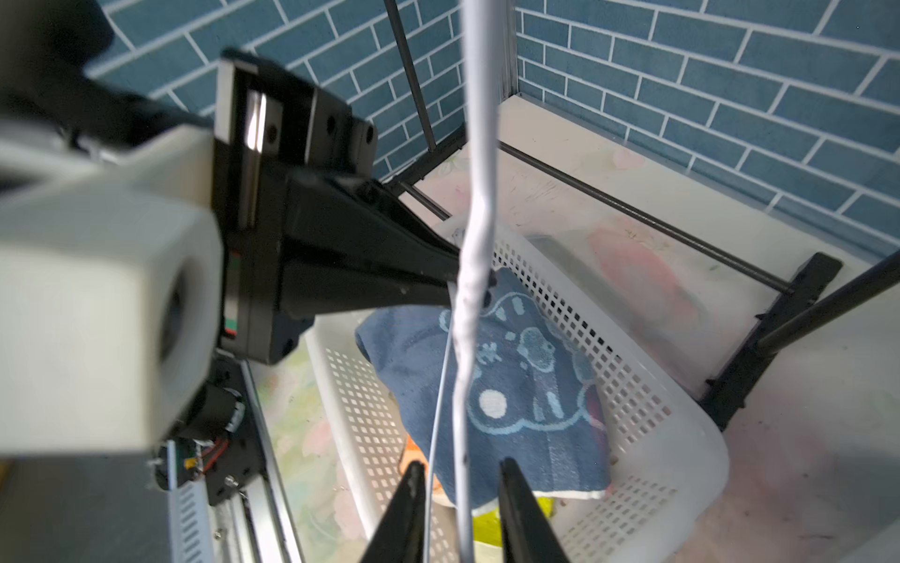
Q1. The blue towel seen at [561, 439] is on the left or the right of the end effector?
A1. right

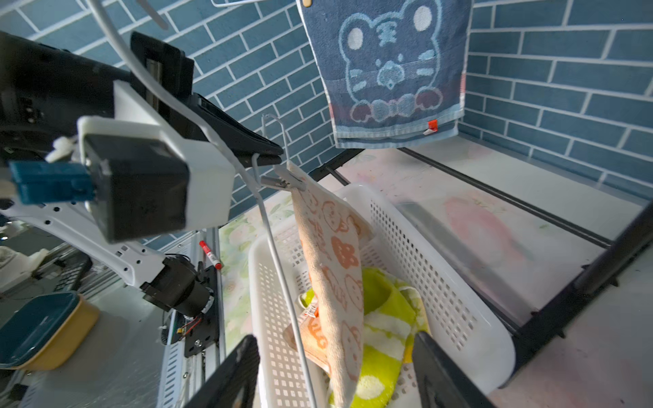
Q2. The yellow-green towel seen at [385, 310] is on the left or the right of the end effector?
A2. right

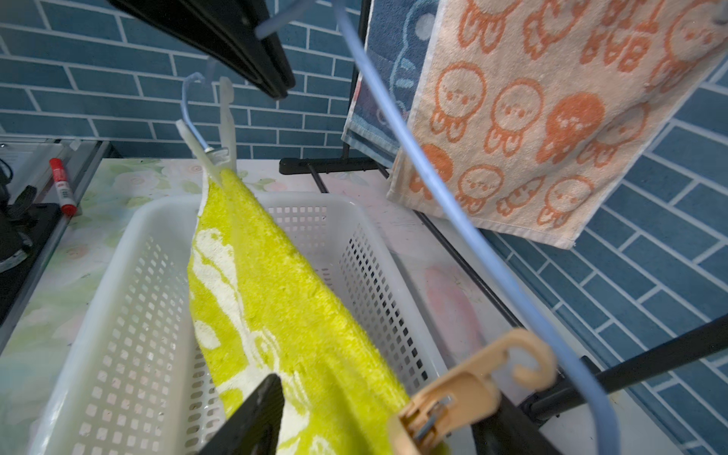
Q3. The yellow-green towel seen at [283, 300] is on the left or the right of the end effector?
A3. left

